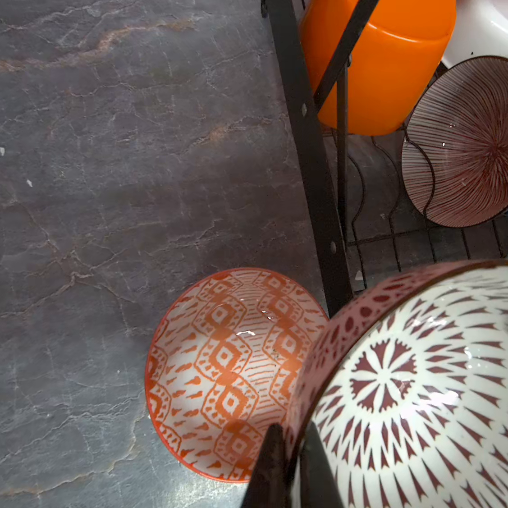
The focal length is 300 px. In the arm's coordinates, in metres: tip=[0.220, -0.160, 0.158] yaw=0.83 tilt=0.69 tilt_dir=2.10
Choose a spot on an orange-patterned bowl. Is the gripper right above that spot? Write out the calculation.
Orange-patterned bowl: at (226, 372)
Where the gripper would land: (291, 437)
Offset right in the image: about -0.015 m
Offset up in the image: about 0.002 m
Image right, in the arm's axes = (cos(yaw), sin(yaw)) = (cos(0.83), sin(0.83)) = (0.675, 0.738)
Image up, in the arm's axes = (-sin(yaw), cos(yaw)) = (-0.738, 0.675)
Move = offset right * image right + offset up * image up = -0.015 * (0.675, 0.738) + 0.002 * (-0.738, 0.675) = (-0.012, -0.010) m
Target = tip + move = (0.220, -0.160) + (-0.012, -0.010) = (0.208, -0.170) m
Length of the move = sqrt((-0.012)^2 + (-0.010)^2) = 0.016 m
Lined up (within 0.02 m)? 0.016 < 0.02, so yes
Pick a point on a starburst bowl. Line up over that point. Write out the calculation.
Starburst bowl: at (434, 409)
Where the gripper would land: (291, 437)
Offset right in the image: about 0.076 m
Offset up in the image: about -0.004 m
Image right, in the arm's axes = (cos(yaw), sin(yaw)) = (cos(0.83), sin(0.83)) = (0.675, 0.738)
Image up, in the arm's axes = (-sin(yaw), cos(yaw)) = (-0.738, 0.675)
Move = offset right * image right + offset up * image up = 0.076 * (0.675, 0.738) + (-0.004) * (-0.738, 0.675) = (0.054, 0.053) m
Target = tip + move = (0.220, -0.160) + (0.054, 0.053) = (0.274, -0.107) m
Length of the move = sqrt(0.054^2 + 0.053^2) = 0.076 m
Lined up already (within 0.02 m)? 0.076 >= 0.02, so no
